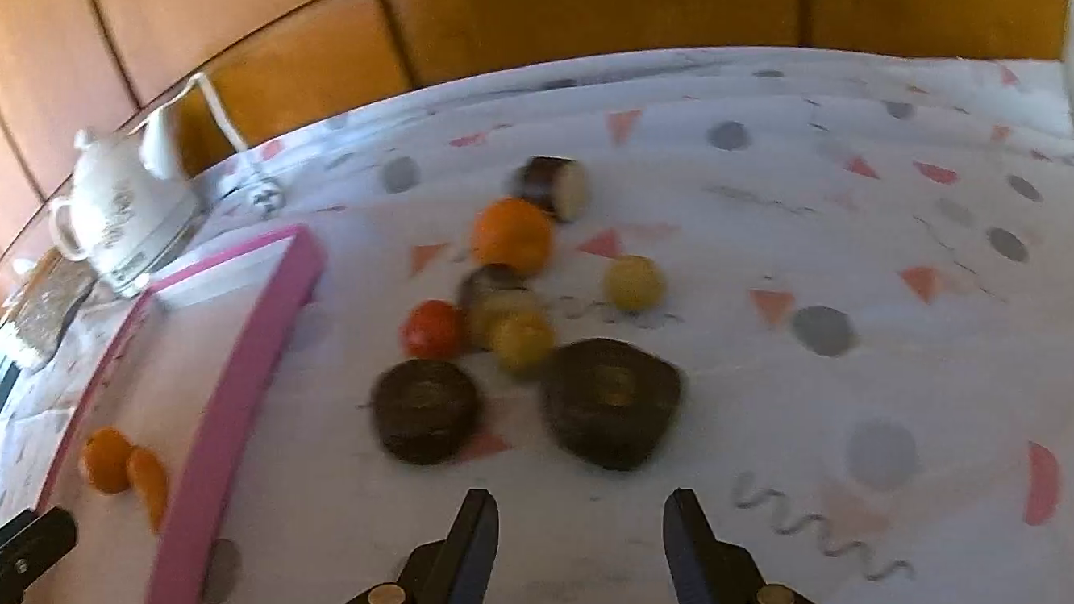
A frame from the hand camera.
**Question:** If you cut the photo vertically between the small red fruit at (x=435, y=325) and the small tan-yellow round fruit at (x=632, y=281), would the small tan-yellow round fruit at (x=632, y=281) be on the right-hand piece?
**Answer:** Yes

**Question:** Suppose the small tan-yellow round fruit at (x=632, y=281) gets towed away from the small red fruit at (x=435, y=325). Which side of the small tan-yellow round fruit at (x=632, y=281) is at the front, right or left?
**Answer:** Right

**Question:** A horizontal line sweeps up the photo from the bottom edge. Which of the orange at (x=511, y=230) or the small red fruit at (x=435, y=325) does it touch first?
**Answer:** The small red fruit

